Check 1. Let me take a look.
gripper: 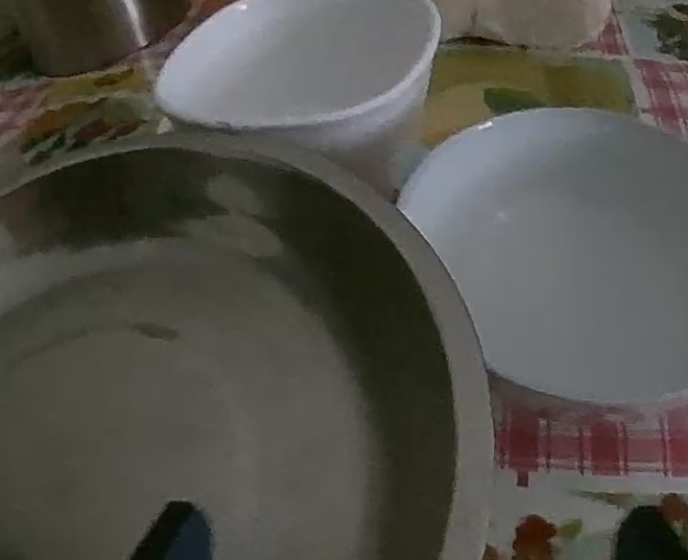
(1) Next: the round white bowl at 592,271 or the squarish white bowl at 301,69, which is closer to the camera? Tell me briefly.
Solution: Should be the round white bowl.
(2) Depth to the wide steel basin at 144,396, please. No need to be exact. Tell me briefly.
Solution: 19cm or so.
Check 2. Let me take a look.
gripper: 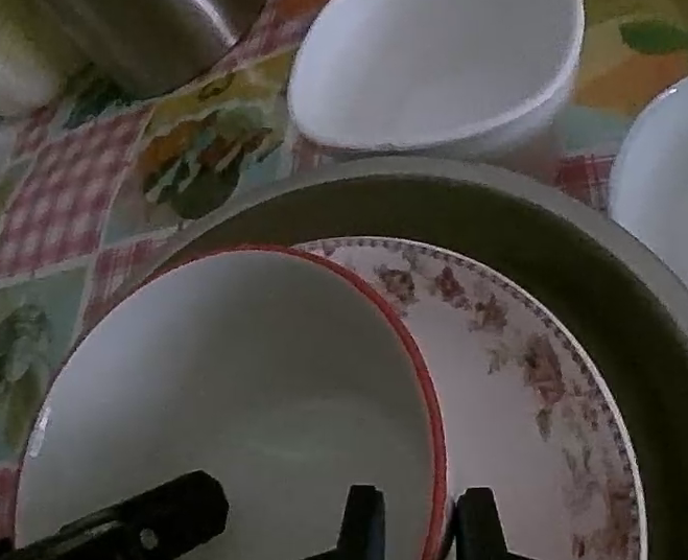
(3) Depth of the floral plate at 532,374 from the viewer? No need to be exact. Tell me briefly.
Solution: The floral plate at 532,374 sits about 16cm away.
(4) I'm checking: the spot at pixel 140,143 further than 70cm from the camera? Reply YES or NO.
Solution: NO.
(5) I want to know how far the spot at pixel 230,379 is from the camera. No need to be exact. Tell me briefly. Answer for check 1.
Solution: The camera is 18cm from the spot at pixel 230,379.
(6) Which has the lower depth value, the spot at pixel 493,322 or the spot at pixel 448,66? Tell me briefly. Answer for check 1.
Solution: That would be the spot at pixel 493,322.
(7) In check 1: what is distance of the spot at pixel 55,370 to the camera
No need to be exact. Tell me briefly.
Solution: It's 20cm away.
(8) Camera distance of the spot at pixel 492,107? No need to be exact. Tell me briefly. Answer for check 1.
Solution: Roughly 30cm.
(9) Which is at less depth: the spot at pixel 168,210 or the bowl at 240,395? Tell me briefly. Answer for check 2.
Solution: The bowl at 240,395 is nearer.
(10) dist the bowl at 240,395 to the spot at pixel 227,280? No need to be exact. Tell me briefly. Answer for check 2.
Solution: Roughly 4cm.
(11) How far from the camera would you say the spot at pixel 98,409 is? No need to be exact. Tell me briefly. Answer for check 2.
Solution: Somewhere near 16cm.
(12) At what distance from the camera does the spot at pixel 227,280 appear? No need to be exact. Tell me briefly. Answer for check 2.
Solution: The depth is 16cm.
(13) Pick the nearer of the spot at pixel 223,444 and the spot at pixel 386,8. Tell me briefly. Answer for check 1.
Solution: The spot at pixel 223,444, by the look of it.
